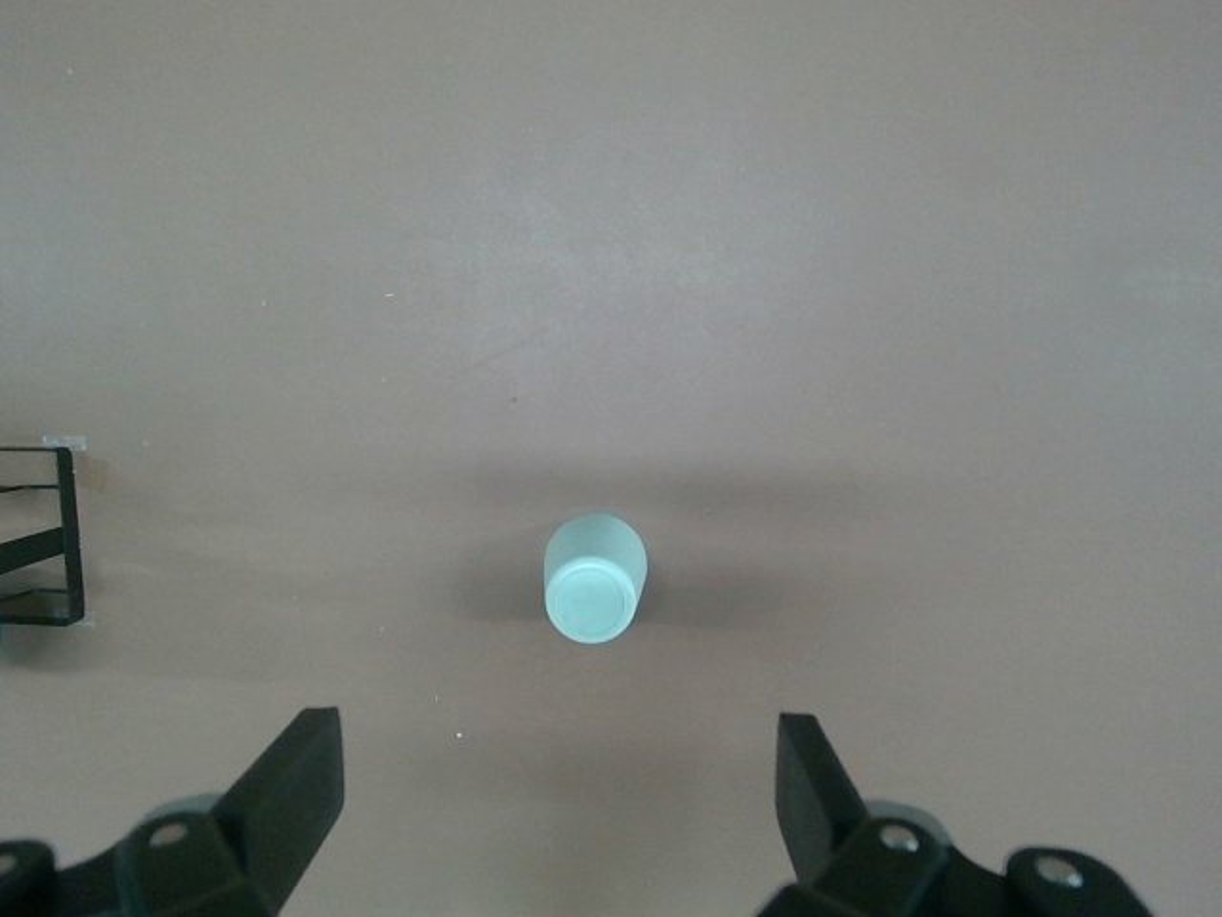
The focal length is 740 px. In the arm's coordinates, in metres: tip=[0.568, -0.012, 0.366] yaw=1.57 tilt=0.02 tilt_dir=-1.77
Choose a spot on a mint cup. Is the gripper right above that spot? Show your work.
Mint cup: at (596, 564)
Spot straight below the gripper: (605, 487)
Gap right in the picture ≈ -0.004 m
Gap up in the picture ≈ -0.034 m
Picture right, in the arm's axes = (cos(yaw), sin(yaw)) = (cos(1.57), sin(1.57)) = (0.001, 1.000)
Picture up, in the arm's axes = (-sin(yaw), cos(yaw)) = (-1.000, 0.001)
Move = gap right × picture right + gap up × picture up = -0.004 × (0.001, 1.000) + (-0.034) × (-1.000, 0.001) = (0.034, -0.004) m
Target = tip + move = (0.568, -0.012) + (0.034, -0.004) = (0.602, -0.016) m
Distance to move = √(0.034² + (-0.004)²) = 0.034 m
Lined up (within 0.02 m)? 0.034 ≥ 0.02, so no
